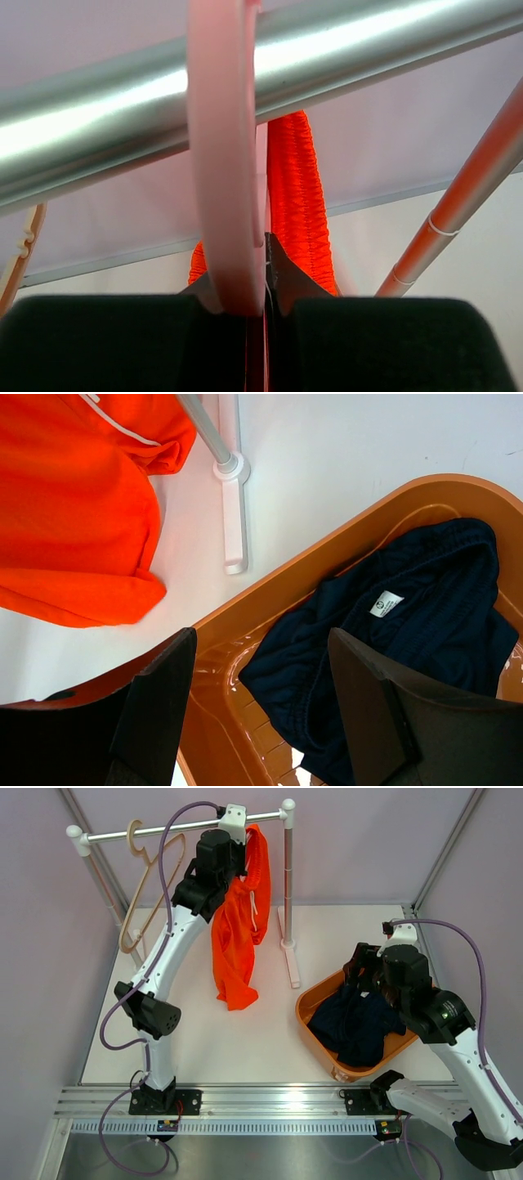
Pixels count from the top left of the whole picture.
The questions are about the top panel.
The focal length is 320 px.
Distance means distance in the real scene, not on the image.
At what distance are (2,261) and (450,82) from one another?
77.9 centimetres

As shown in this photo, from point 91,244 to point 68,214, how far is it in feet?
0.330

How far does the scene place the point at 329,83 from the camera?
0.250 ft

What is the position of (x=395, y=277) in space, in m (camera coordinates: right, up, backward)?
(0.124, -0.073, -0.297)

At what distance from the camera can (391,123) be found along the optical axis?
0.481 m

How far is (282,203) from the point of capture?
21.6cm

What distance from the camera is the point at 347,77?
3.01 inches

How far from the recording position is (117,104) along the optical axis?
0.066 metres

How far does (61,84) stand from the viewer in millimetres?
68

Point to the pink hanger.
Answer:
(221,163)

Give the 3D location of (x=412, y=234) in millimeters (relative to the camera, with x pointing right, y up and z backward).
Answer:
(279, -67, -592)

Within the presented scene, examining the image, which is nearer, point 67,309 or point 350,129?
point 67,309

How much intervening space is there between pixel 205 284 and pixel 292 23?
0.068m

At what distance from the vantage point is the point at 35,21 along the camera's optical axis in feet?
0.889

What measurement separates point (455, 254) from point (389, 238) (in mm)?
115

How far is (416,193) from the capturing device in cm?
64.2

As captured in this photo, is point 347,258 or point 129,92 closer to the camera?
point 129,92
